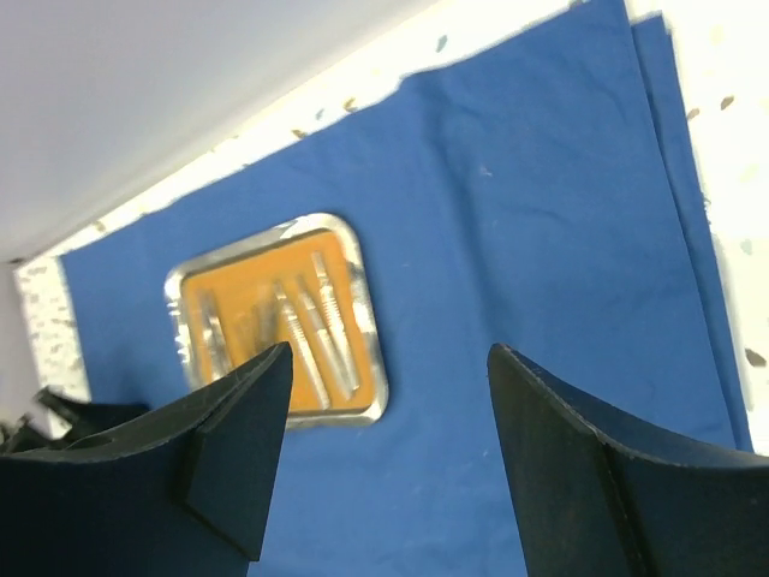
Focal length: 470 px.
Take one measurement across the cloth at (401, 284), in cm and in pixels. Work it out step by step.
Physical span: about 32.7 cm
Edges: (322, 131), (507, 489)
Apparent span = sqrt((507 - 322)^2 + (489 - 131)^2) = 403 px
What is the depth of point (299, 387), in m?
0.447
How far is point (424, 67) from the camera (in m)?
0.354
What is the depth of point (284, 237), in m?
0.436
